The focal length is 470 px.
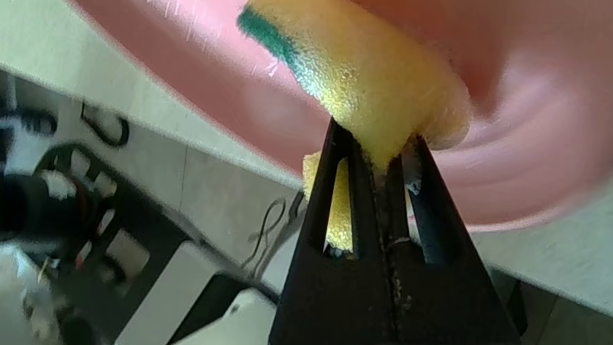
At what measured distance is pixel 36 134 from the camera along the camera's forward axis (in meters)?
2.126

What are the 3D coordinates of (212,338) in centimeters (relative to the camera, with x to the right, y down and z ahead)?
(-7.1, 12.6, 37.3)

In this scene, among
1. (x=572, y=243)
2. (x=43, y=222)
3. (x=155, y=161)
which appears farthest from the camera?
(x=155, y=161)

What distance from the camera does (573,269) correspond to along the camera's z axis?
0.329 m

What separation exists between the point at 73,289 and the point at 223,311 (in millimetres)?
198

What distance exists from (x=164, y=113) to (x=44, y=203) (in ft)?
0.533

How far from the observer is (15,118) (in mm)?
2159

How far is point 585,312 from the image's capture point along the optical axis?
1.191 meters

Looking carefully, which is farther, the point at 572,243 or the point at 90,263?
the point at 90,263

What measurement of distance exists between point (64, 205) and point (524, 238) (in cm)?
46.7

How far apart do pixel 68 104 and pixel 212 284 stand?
5.871ft

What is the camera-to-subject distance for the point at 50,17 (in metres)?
0.526

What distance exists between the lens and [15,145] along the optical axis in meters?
2.194

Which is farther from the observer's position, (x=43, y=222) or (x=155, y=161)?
(x=155, y=161)

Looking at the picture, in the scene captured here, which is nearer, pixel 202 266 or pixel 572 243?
pixel 572 243

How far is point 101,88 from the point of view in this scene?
20.23 inches

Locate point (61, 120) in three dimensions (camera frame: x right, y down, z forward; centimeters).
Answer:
(-106.1, -22.5, 206.8)

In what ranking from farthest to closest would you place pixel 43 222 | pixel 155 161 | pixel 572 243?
pixel 155 161
pixel 43 222
pixel 572 243

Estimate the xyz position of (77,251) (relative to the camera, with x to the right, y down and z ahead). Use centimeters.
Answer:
(-26.9, 9.3, 57.4)

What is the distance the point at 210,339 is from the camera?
1.219 feet

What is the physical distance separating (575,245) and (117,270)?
0.472m

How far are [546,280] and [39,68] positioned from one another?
568 millimetres

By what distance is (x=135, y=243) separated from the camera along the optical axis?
21.85 inches
